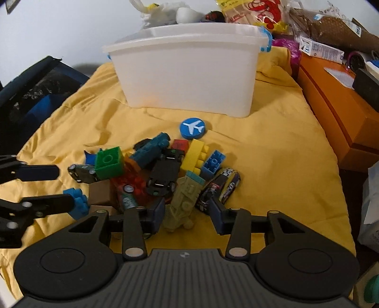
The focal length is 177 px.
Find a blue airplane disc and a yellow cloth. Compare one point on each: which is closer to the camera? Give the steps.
Blue airplane disc: at (192, 127), depth ≈ 25.9 cm
Yellow cloth: at (272, 166), depth ≈ 20.4 cm
Depths: 20.4 < 25.9
Answer: yellow cloth
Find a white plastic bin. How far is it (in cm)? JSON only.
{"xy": [187, 71], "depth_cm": 24.0}
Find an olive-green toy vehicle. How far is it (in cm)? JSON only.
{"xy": [183, 201], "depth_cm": 16.7}
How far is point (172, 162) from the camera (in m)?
0.198
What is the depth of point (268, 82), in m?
0.345
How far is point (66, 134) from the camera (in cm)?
29.7
